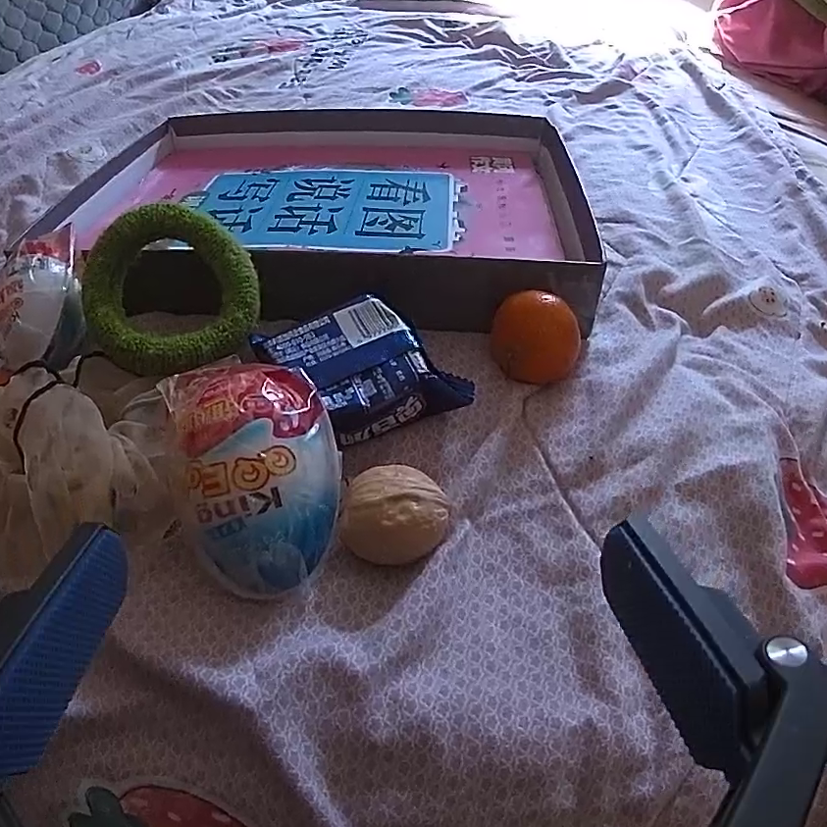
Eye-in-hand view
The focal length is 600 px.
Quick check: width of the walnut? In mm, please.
33 millimetres
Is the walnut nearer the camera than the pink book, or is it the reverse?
the walnut
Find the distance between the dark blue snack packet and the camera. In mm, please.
216 millimetres
